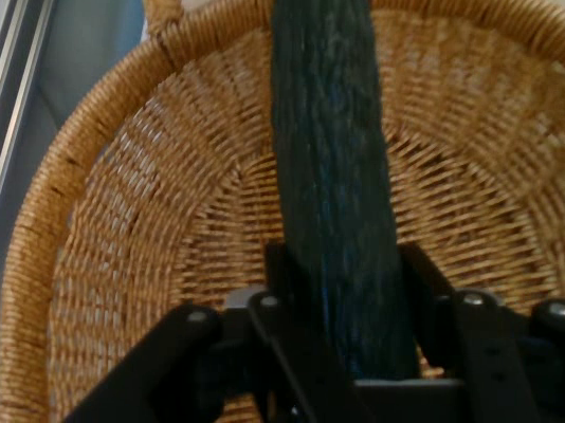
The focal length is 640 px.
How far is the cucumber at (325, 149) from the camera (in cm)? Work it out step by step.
Physical size ≈ 2.8 cm
Edge pixels: (276, 156), (384, 141)
Size in pixels = √((384 - 276)² + (156 - 141)²) = 109 px
Depth = focal length × physical size / size in pixels = 640 × 2.8 / 109 = 16.4 cm
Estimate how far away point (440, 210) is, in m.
0.291
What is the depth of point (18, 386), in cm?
25.2
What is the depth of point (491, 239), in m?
0.281
